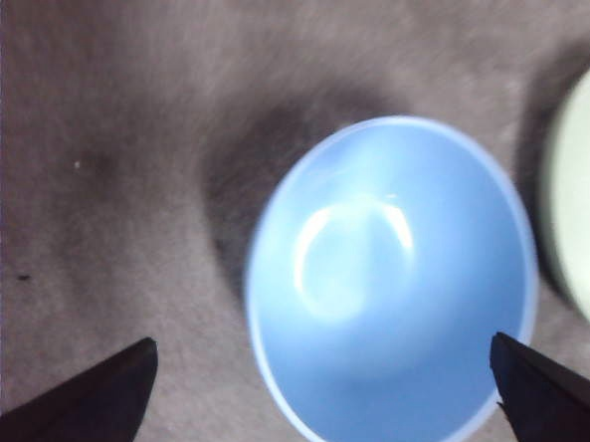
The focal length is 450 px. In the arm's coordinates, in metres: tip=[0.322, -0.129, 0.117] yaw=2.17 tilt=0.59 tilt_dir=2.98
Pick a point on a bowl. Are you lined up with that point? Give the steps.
Bowl: at (389, 289)
Where the gripper would land: (259, 321)
Offset right in the image ≈ 0.076 m
Offset up in the image ≈ 0.010 m
Image right, in the arm's axes = (cos(yaw), sin(yaw)) = (cos(2.17), sin(2.17)) = (-0.564, 0.826)
Image up, in the arm's axes = (-sin(yaw), cos(yaw)) = (-0.826, -0.564)
Move = offset right · image right + offset up · image up = 0.076 · (-0.564, 0.826) + 0.010 · (-0.826, -0.564) = (-0.051, 0.057) m
New position = tip + move = (0.322, -0.129) + (-0.051, 0.057) = (0.271, -0.072) m
Distance to move = √((-0.051)² + 0.057²) = 0.076 m
Lined up (within 0.02 m)? 0.076 ≥ 0.02, so no
